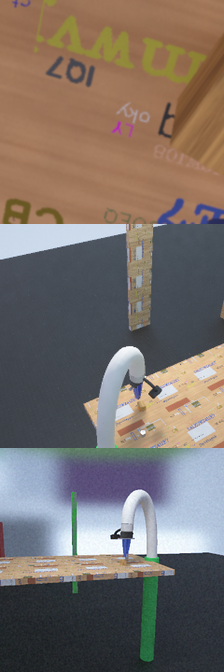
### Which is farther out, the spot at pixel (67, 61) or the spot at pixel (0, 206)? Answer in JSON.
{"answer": "spot at pixel (0, 206)"}

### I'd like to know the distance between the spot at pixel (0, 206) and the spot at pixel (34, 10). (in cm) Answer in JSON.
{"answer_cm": 8.5}

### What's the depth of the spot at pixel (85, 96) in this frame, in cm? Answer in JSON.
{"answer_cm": 15.6}

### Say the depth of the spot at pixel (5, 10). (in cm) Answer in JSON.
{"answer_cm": 14.8}

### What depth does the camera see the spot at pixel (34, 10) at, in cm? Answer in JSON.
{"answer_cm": 14.6}

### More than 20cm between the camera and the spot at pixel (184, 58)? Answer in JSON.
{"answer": false}

